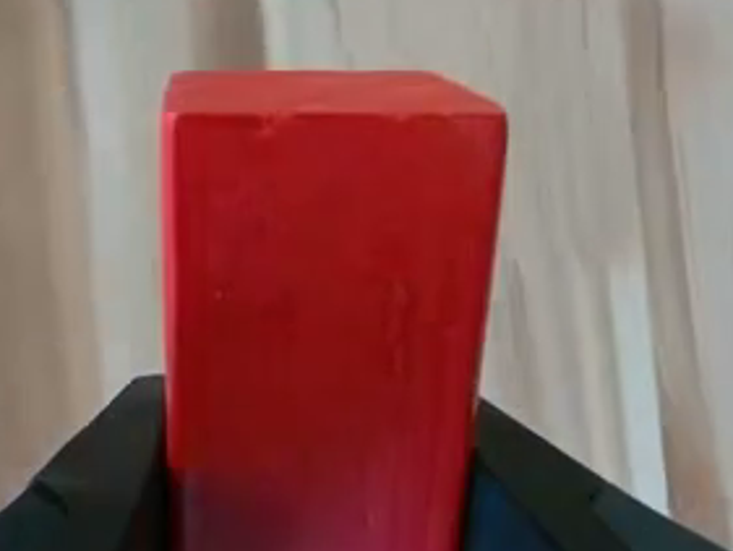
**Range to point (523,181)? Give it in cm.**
Close to 21.5cm.

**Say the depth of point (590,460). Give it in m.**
0.217m, roughly.

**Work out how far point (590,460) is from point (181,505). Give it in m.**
That's roughly 0.156m.

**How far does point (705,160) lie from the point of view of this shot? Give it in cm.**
Approximately 22.7cm.

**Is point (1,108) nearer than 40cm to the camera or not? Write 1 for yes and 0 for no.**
1

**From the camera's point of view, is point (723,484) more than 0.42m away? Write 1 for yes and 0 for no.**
0

